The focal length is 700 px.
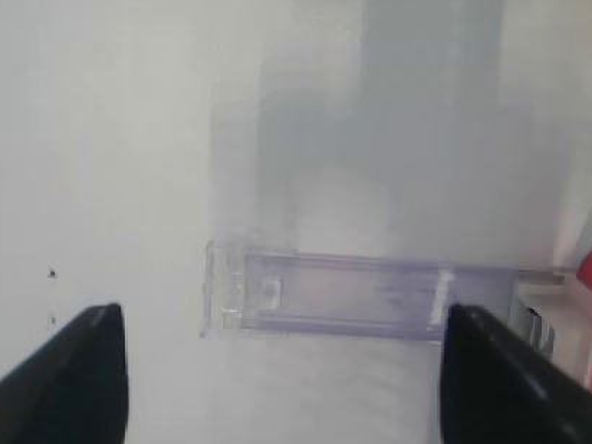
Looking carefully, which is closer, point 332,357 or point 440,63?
point 440,63

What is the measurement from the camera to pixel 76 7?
262mm

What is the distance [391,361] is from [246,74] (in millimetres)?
135

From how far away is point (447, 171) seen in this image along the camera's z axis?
0.28 m

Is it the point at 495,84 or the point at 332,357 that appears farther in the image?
the point at 332,357

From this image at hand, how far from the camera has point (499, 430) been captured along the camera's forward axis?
3.78 inches

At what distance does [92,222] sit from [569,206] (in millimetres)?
192

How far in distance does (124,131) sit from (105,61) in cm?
2.8

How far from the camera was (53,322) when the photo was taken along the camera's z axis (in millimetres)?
297

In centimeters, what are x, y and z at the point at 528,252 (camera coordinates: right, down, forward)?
(9.5, 1.2, 29.2)

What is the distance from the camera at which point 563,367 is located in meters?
0.26

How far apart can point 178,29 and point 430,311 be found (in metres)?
0.15

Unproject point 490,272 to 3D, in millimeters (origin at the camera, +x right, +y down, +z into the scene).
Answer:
(80, 20, 294)

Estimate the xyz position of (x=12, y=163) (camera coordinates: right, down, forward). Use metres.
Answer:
(-0.113, -0.023, 0.278)

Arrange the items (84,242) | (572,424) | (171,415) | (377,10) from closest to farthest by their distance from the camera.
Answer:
(572,424)
(377,10)
(84,242)
(171,415)

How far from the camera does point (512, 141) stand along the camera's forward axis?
0.28 meters

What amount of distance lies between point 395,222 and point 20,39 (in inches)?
6.44

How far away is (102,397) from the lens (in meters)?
0.11

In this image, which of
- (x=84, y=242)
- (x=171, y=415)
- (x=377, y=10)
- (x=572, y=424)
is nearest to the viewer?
(x=572, y=424)

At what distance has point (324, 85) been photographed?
27.2cm

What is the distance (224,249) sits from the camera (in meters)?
0.29

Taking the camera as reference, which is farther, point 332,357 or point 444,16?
point 332,357
